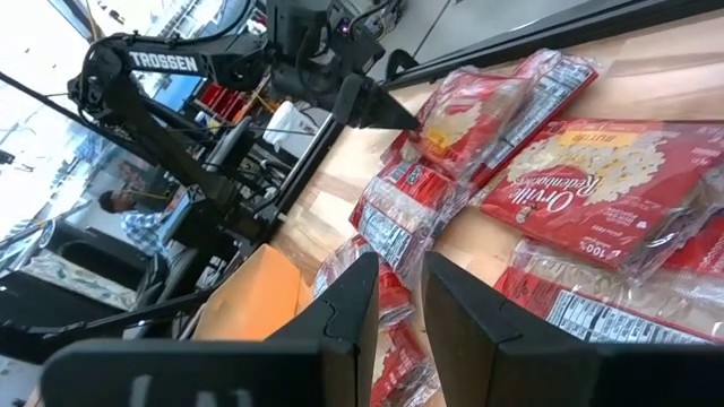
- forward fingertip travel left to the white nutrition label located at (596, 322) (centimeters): 6.2
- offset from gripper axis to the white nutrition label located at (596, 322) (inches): 4.4 right, 2.7 down
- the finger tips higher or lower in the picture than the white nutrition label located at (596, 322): higher
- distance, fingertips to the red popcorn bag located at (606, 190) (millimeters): 163
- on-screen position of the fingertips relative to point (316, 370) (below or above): above
